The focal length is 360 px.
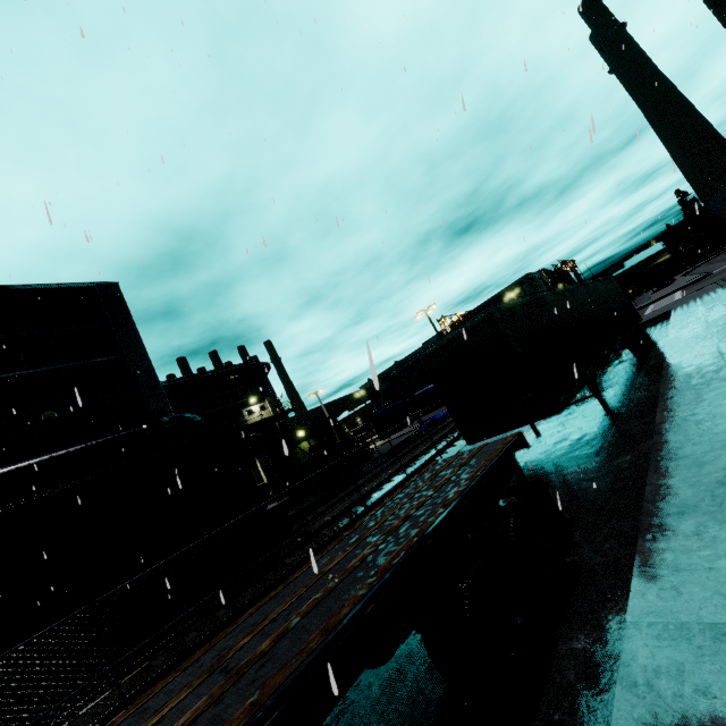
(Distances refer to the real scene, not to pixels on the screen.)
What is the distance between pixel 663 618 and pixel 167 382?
37449 mm

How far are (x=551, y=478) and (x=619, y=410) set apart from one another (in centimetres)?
398

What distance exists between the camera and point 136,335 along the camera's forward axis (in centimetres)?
1812

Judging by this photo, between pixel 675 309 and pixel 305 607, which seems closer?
pixel 305 607

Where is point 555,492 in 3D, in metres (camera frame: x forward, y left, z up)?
(7.27, -3.85, -2.60)

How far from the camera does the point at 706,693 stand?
7.39ft

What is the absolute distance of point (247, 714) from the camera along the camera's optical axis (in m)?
2.34

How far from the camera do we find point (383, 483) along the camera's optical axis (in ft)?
49.5

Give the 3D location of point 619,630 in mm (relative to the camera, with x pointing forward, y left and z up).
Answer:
(3562, -2522, -2622)

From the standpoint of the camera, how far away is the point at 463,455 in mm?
6684

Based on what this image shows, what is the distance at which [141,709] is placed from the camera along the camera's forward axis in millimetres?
3254

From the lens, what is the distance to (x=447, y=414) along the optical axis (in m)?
33.2

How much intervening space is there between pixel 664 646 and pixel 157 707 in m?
4.12

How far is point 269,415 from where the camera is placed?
39.1 m

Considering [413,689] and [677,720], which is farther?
[413,689]

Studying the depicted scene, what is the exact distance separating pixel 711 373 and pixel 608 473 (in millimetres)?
3497

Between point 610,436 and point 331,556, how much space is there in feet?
24.6

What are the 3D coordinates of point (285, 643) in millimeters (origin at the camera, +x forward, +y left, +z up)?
(3057, 654, -2364)

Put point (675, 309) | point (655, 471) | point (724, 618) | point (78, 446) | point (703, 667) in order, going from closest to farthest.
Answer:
point (703, 667) < point (724, 618) < point (655, 471) < point (78, 446) < point (675, 309)

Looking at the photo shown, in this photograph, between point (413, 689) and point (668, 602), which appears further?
point (413, 689)

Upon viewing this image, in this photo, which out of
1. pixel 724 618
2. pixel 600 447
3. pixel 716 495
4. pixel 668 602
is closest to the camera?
pixel 724 618

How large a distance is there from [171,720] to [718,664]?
389cm

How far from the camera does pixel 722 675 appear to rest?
2303 mm
